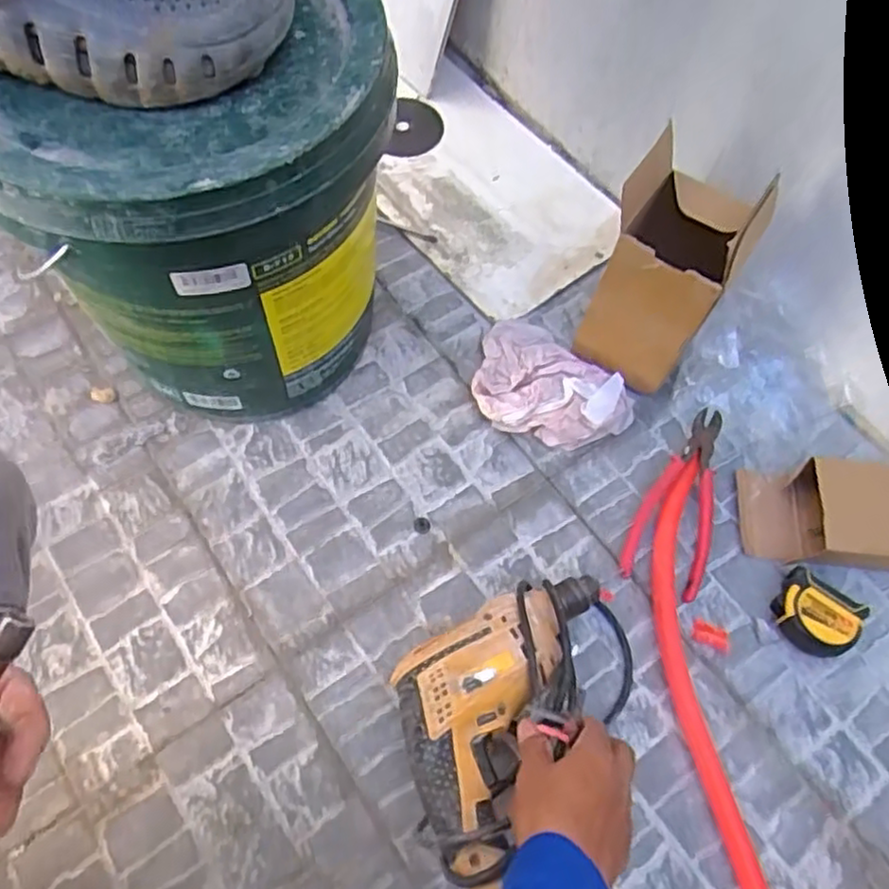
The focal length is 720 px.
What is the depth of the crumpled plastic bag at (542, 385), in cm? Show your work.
Opposite edges: (480, 363), (632, 421)
Actual size ≈ 16.5 cm
Apparent size = √((632 − 480)² + (421 − 363)²) = 163 px
Depth = focal length × actual size ÷ apparent size = 720 × 16.5 ÷ 163 = 72.9 cm
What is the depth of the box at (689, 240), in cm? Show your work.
Opposite edges: (779, 175), (641, 392)
Actual size ≈ 24.4 cm
Apparent size = √((779 − 641)² + (392 − 175)²) = 257 px
Depth = focal length × actual size ÷ apparent size = 720 × 24.4 ÷ 257 = 68.4 cm
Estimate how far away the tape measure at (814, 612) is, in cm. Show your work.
Opposite edges: (781, 585), (861, 636)
Actual size ≈ 8.4 cm
Apparent size = √((861 − 781)² + (636 − 585)²) = 95 px
Depth = focal length × actual size ÷ apparent size = 720 × 8.4 ÷ 95 = 63.7 cm
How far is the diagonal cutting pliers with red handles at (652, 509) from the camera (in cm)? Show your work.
Opposite edges: (705, 409), (684, 602)
Actual size ≈ 18.3 cm
Apparent size = √((705 − 684)² + (602 − 409)²) = 194 px
Depth = focal length × actual size ÷ apparent size = 720 × 18.3 ÷ 194 = 67.9 cm
